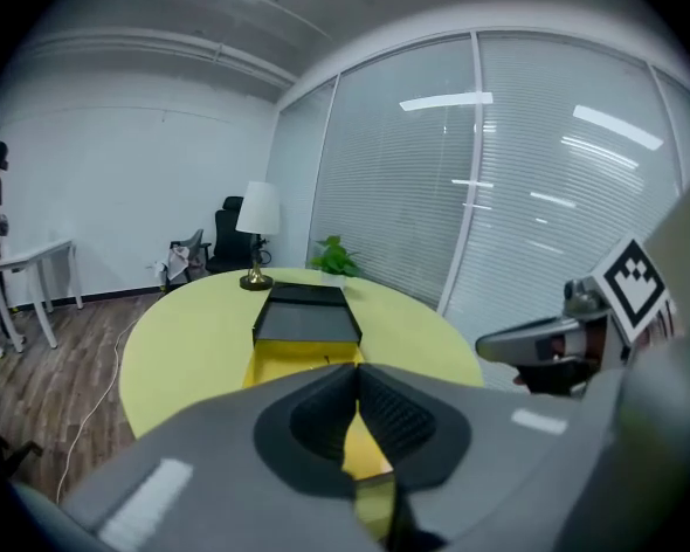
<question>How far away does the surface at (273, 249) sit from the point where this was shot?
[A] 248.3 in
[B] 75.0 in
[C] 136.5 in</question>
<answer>B</answer>
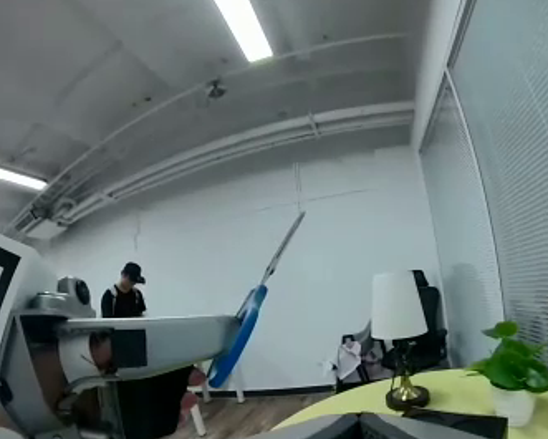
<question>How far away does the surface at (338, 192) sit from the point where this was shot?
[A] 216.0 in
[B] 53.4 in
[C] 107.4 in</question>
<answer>C</answer>
